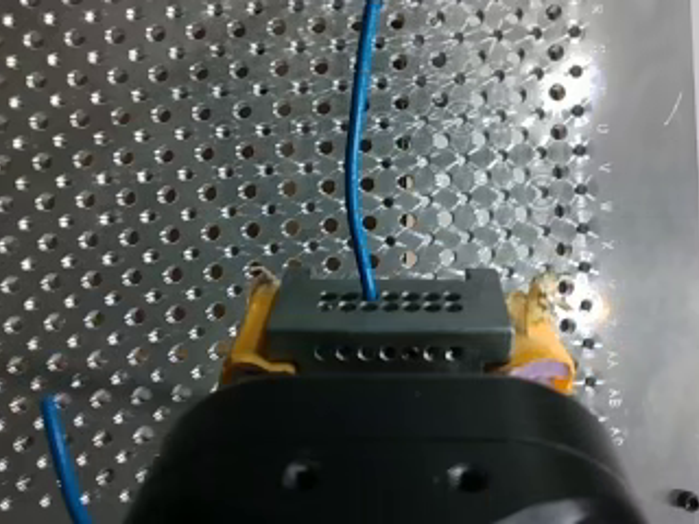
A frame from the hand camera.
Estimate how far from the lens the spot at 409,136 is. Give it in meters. 0.334
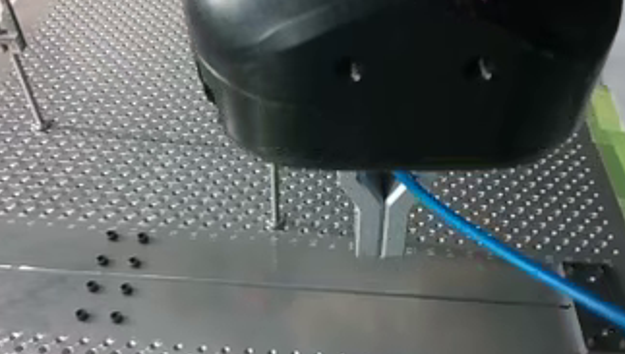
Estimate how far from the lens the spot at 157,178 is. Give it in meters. 0.646
